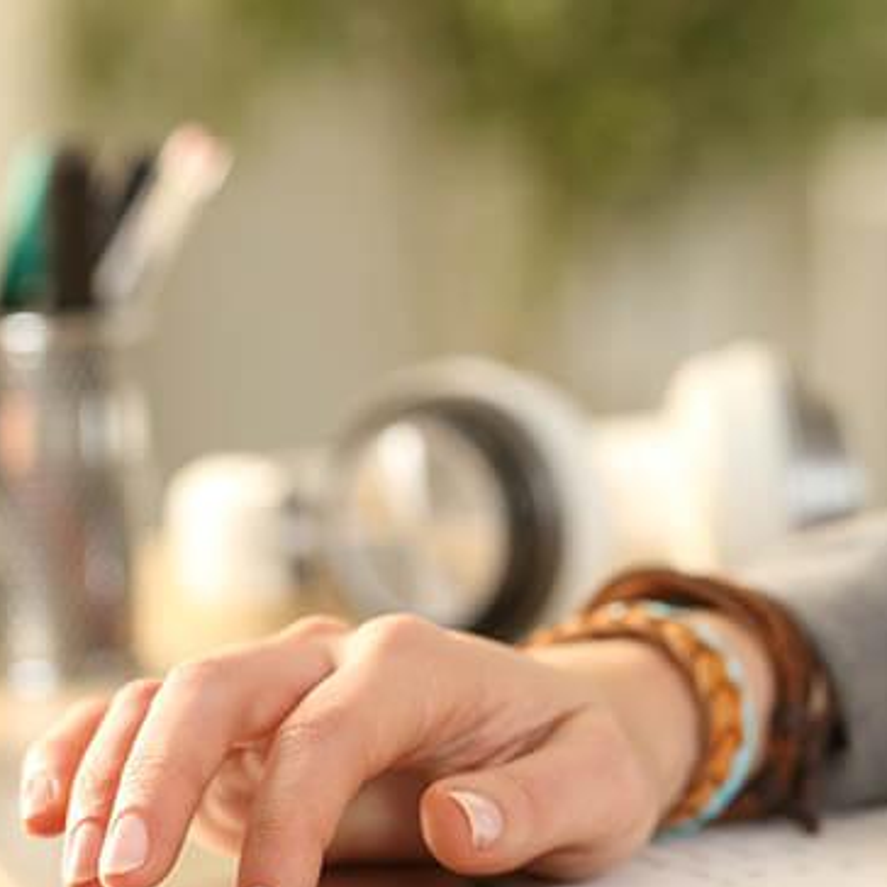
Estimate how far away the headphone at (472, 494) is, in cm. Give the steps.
Edges: (164, 512), (866, 481)
True size across the line of sight ≈ 20.5 cm
Size in pixels = √((866 − 164)² + (512 − 481)²) = 703 px
Focal length ≈ 4860 px
Distance = focal length × true size / size in pixels = 4860 × 20.5 / 703 = 141.7 cm
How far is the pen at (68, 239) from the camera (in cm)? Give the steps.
Edges: (71, 146), (71, 312)
True size across the line of sight ≈ 4.6 cm
Size in pixels = 312 − 146 = 166 px
Distance = focal length × true size / size in pixels = 4860 × 4.6 / 166 = 134.7 cm
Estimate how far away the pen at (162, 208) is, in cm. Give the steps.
Edges: (216, 136), (99, 307)
True size across the line of sight ≈ 5.8 cm
Size in pixels = √((216 − 99)² + (307 − 136)²) = 207 px
Distance = focal length × true size / size in pixels = 4860 × 5.8 / 207 = 136.2 cm
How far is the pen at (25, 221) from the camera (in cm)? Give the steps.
Edges: (36, 153), (21, 310)
True size across the line of sight ≈ 4.4 cm
Size in pixels = √((36 − 21)² + (310 − 153)²) = 158 px
Distance = focal length × true size / size in pixels = 4860 × 4.4 / 158 = 135.3 cm
